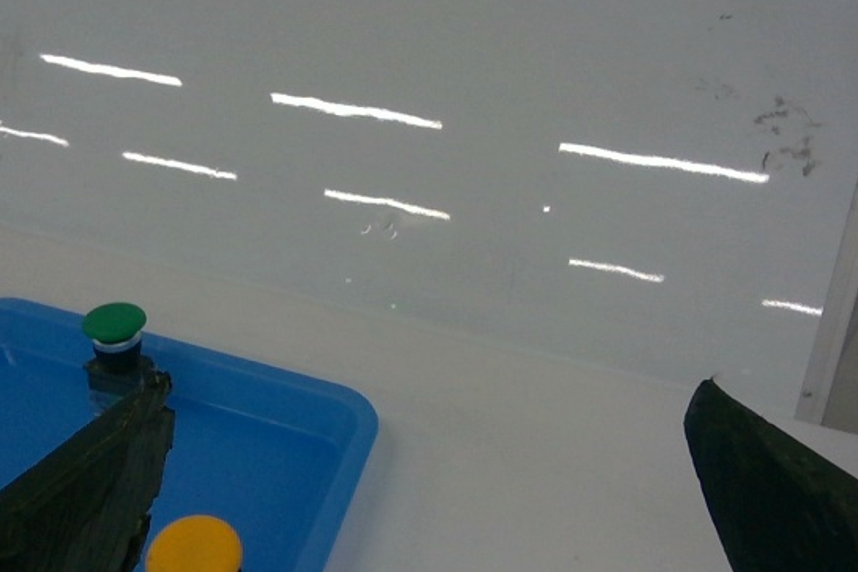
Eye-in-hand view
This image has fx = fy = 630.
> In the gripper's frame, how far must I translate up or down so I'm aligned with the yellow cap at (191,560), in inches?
Move 6.3 in down.
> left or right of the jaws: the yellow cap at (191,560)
From what I can see, left.
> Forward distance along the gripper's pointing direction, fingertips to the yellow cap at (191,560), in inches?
3.1 in in the pointing direction.
